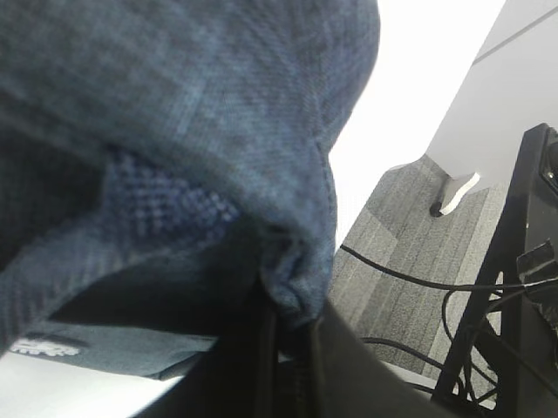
delta depth the surface at (397, 331) vs the surface at (531, 283) in centimeters? No need to be exact. Say it as you would aloud.
eighty-four centimetres
What's the distance to the surface at (507, 403) from the camera position in centimeters? No need to be exact. Say it as you would aloud.
forty centimetres
Guess how far the surface at (452, 145) is from the lens. Answer in centimeters. No need to be exact. Say it as you would aloud.
one hundred forty-eight centimetres
